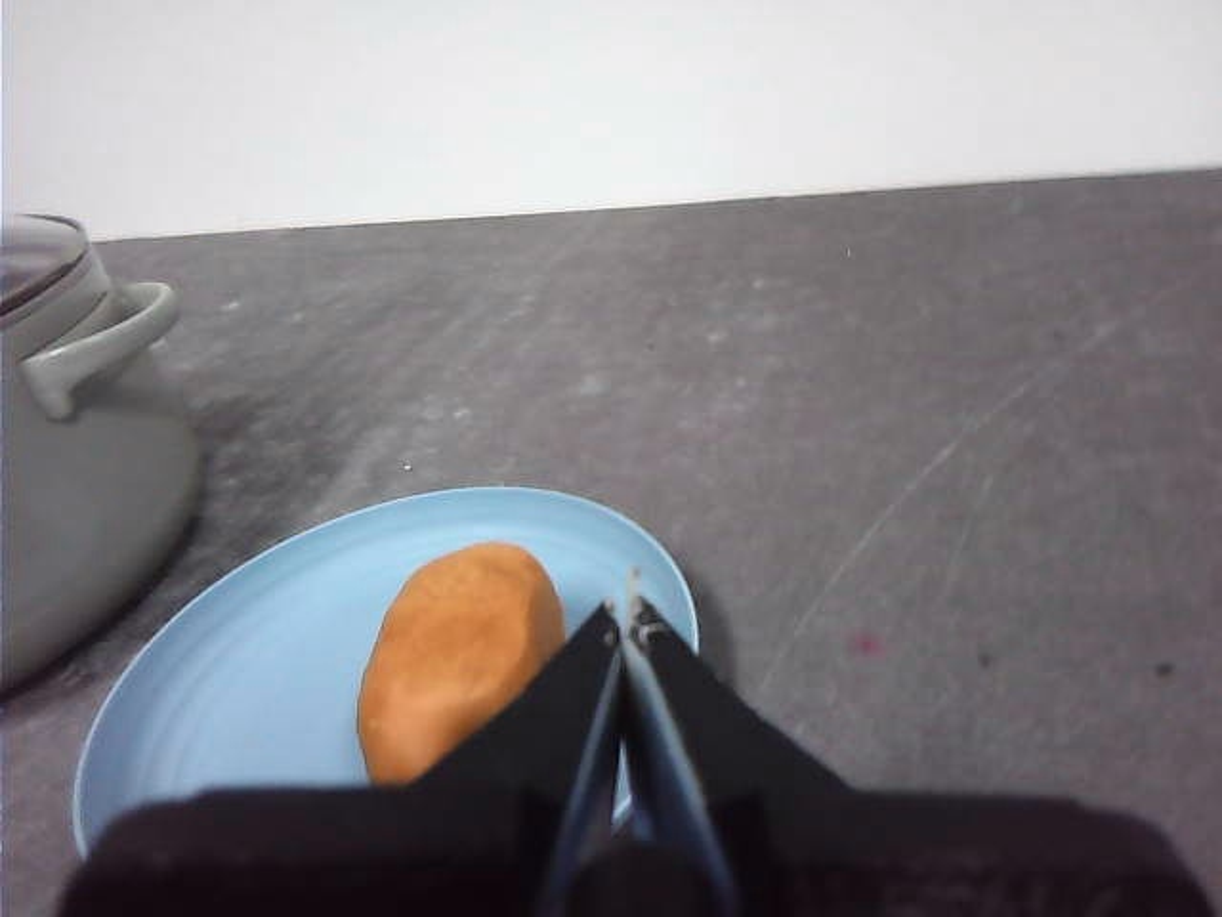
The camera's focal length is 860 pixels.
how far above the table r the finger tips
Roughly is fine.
13 centimeters
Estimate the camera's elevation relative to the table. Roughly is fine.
22 centimeters
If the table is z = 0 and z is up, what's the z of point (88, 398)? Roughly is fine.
10 centimeters
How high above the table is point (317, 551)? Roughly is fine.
2 centimeters
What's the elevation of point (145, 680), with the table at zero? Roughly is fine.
2 centimeters
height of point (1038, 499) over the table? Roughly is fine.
0 centimeters
